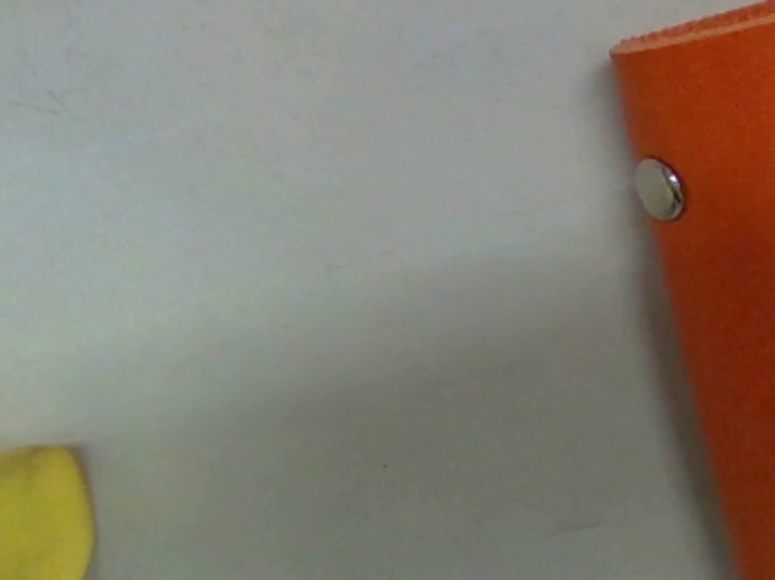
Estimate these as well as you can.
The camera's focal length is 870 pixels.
To bring the fingertips to the small metal stud seen at <658, 184>, the gripper must move 1 cm right, 3 cm up and 0 cm forward.
